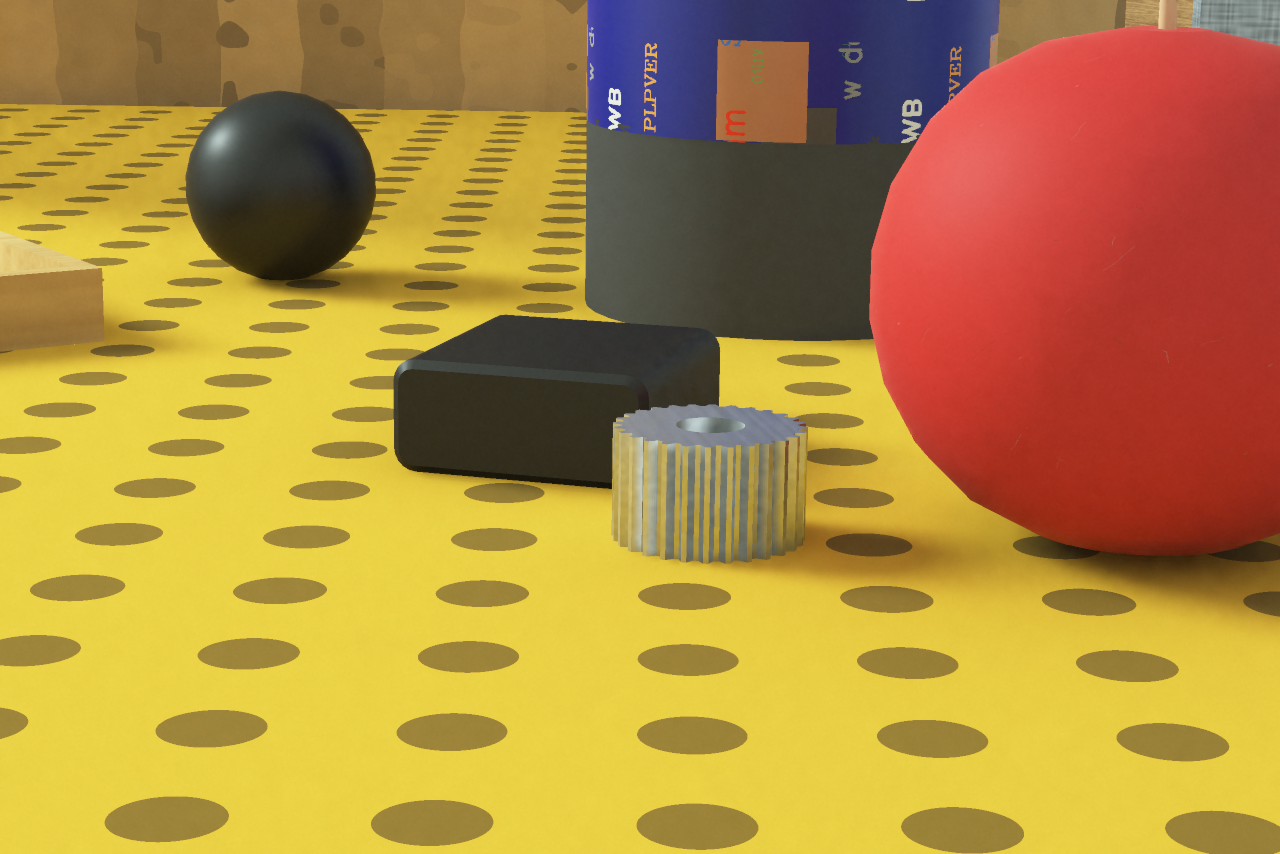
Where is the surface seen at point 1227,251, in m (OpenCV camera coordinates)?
(0.074, -0.022, 0.314)

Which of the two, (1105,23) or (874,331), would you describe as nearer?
(874,331)

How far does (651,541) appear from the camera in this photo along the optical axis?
349 mm

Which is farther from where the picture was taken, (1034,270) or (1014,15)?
(1014,15)

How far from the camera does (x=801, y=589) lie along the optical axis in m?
0.34

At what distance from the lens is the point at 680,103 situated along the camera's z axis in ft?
1.65

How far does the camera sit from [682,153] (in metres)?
0.51

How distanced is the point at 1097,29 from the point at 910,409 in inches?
24.95

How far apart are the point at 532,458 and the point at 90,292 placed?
0.470 ft

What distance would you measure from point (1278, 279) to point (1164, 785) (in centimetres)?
7.9

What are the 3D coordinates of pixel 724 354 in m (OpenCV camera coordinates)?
(0.017, -0.014, 0.493)

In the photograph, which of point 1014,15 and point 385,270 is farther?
point 1014,15

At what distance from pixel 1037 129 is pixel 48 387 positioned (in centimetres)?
20.6

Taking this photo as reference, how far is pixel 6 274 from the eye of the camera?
48.4 centimetres

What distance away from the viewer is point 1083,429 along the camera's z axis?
323 millimetres

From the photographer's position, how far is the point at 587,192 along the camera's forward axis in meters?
0.54

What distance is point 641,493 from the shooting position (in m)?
0.35

